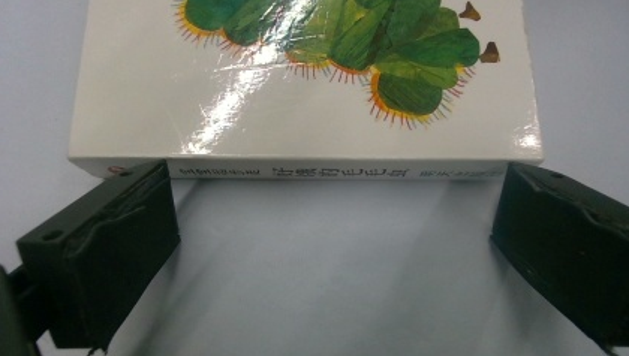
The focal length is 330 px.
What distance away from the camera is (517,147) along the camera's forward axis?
83 mm

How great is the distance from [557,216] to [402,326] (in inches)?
1.74

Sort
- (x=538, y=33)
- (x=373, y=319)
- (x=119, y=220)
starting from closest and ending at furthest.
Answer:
(x=119, y=220) < (x=373, y=319) < (x=538, y=33)

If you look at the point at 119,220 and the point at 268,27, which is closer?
the point at 119,220

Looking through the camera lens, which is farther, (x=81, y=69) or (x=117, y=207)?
(x=81, y=69)

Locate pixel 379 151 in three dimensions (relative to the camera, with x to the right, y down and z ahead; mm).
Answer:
(18, -7, 88)

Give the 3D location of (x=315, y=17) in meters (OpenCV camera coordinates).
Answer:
(0.000, -0.049, 0.099)

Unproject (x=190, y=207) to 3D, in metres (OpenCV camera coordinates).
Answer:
(-0.036, 0.008, 0.094)

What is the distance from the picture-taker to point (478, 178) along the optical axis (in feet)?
0.32

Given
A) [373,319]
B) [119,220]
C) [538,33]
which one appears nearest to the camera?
[119,220]

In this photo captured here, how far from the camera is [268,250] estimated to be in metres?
0.09

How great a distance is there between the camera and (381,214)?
0.309 feet

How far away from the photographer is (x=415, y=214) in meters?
0.09

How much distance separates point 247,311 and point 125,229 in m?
0.04

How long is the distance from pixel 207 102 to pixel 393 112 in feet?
0.17

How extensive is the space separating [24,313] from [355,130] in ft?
0.25

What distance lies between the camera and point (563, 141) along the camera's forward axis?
0.10m

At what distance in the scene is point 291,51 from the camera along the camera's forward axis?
0.10 meters

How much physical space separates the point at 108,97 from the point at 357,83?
0.07 m

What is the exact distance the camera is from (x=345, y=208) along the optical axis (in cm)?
9.5

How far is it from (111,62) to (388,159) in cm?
7.9

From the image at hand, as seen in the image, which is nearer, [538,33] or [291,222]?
[291,222]

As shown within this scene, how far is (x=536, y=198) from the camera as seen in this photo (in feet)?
0.23
